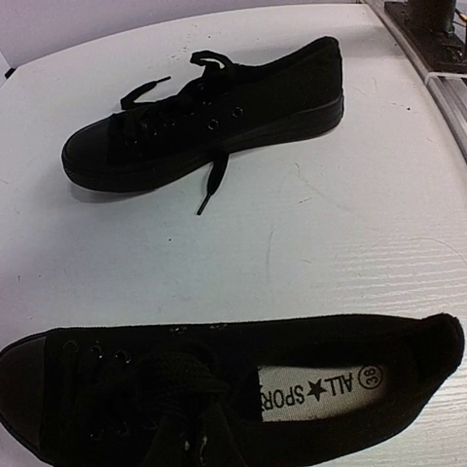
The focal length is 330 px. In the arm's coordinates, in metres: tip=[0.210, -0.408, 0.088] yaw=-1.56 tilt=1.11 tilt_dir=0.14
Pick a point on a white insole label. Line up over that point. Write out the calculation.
White insole label: at (297, 394)
Going straight down, the gripper lands at: (237, 415)
Offset right in the picture ≈ 0.032 m
Offset up in the picture ≈ 0.006 m
Picture right, in the arm's axes = (cos(yaw), sin(yaw)) = (cos(-1.56), sin(-1.56)) = (0.011, -1.000)
Picture up, in the arm's axes = (-sin(yaw), cos(yaw)) = (1.000, 0.011)
Move = offset right × picture right + offset up × picture up = 0.032 × (0.011, -1.000) + 0.006 × (1.000, 0.011) = (0.006, -0.032) m
New position = tip + move = (0.210, -0.408) + (0.006, -0.032) = (0.216, -0.440) m
Distance to move = √(0.006² + (-0.032)²) = 0.033 m
Lined up already (within 0.02 m)? 0.033 ≥ 0.02, so no
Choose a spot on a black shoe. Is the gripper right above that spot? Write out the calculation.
Black shoe: at (240, 107)
Going straight down, the gripper lands at: (237, 415)
Offset right in the picture ≈ 0.024 m
Offset up in the picture ≈ 0.199 m
Picture right, in the arm's axes = (cos(yaw), sin(yaw)) = (cos(-1.56), sin(-1.56)) = (0.011, -1.000)
Picture up, in the arm's axes = (-sin(yaw), cos(yaw)) = (1.000, 0.011)
Move = offset right × picture right + offset up × picture up = 0.024 × (0.011, -1.000) + 0.199 × (1.000, 0.011) = (0.199, -0.022) m
New position = tip + move = (0.210, -0.408) + (0.199, -0.022) = (0.409, -0.430) m
Distance to move = √(0.199² + (-0.022)²) = 0.200 m
Lined up (within 0.02 m)? 0.200 ≥ 0.02, so no
